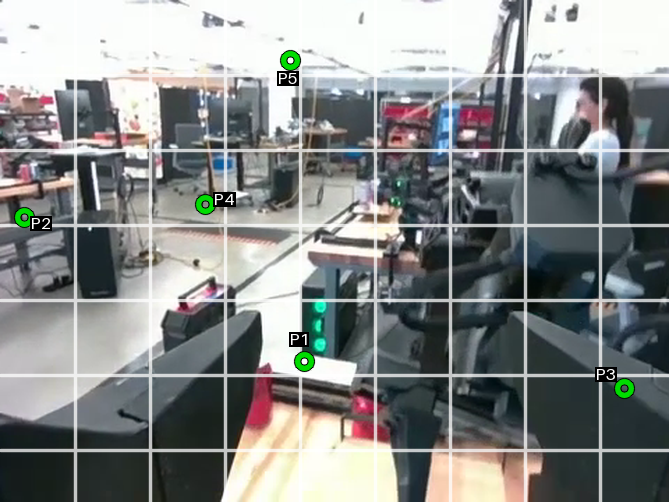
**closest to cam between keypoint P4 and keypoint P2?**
keypoint P2

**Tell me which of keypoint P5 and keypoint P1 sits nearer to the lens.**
keypoint P1

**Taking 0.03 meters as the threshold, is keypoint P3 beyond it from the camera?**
yes

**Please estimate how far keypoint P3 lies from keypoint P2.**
4.54 meters

